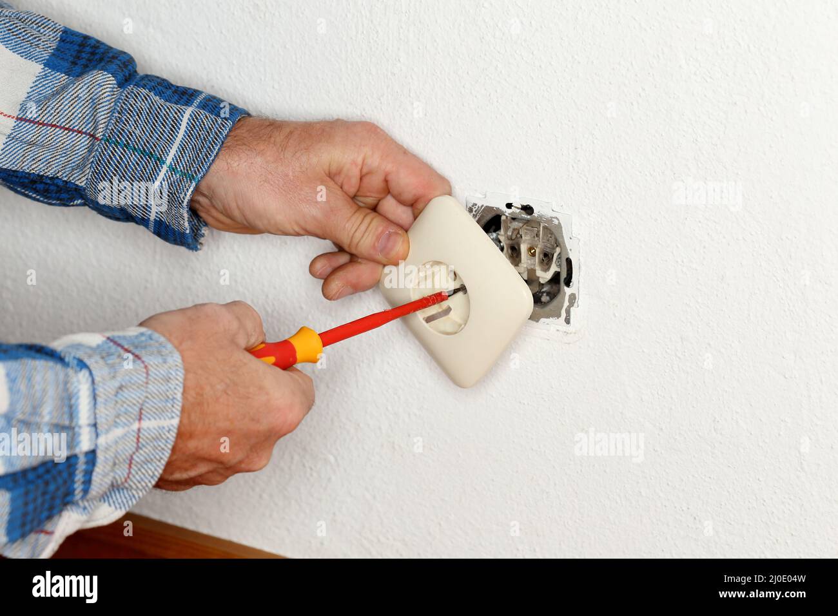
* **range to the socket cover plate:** 55.5 cm
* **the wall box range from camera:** 56.2 cm
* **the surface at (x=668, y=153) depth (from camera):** 50.7 cm
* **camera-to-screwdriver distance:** 55.0 cm
